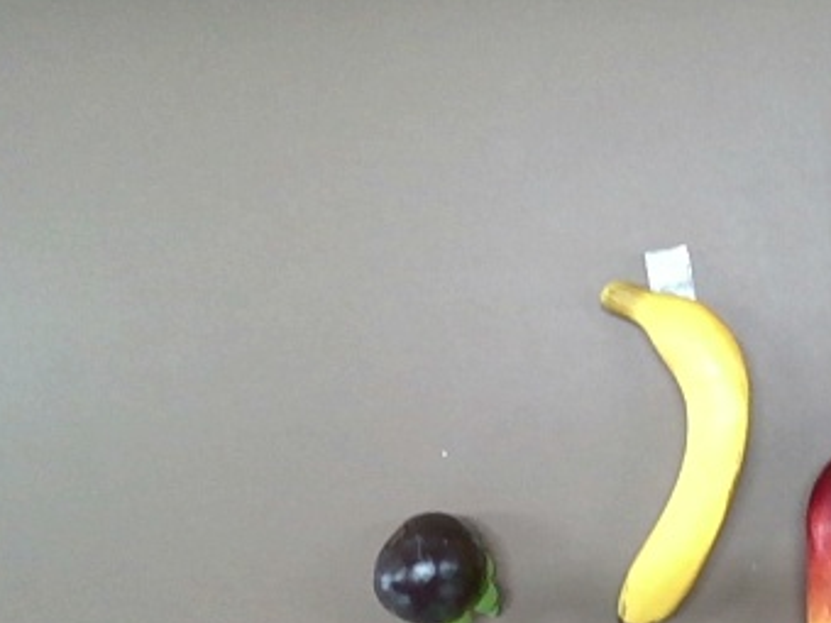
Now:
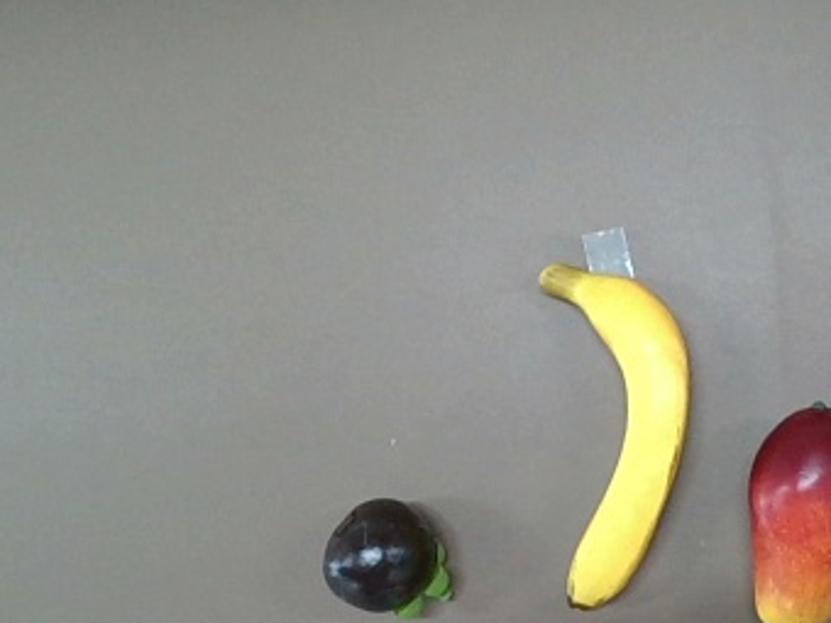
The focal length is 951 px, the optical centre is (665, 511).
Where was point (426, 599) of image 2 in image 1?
[475, 615]
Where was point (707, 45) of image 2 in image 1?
[779, 66]
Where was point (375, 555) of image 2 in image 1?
[428, 571]
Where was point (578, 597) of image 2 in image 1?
[629, 618]
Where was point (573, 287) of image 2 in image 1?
[634, 305]
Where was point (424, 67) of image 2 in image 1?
[491, 78]
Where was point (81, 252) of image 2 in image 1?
[137, 254]
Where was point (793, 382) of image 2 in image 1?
out of view
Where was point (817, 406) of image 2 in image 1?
out of view
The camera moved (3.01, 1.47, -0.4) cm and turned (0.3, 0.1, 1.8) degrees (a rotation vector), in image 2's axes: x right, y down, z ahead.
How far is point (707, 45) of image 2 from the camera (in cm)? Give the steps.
Same point in image 1: (779, 66)
Lens distortion: small
Corrected for the turn = (779, 66) rotated by (-0.3, -0.1, -1.8) degrees = (763, 69)
Parallax in x = 763 - 707 = 56 px
Pixels from centre = 763 - 665 = 98 px
Depth = (focal length · move right - pixels from centre · move ahead) / parallax = (951 · 3.01 - 98 · (-0.4)) / 56 = (2862.51 - (-39.2)) / 56 = 2901.71 / 56 = 51.8 cm
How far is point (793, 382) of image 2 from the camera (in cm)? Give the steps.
Same point in image 1: out of view, so can't triangulate
Depth by eye ≈ 52.8 cm
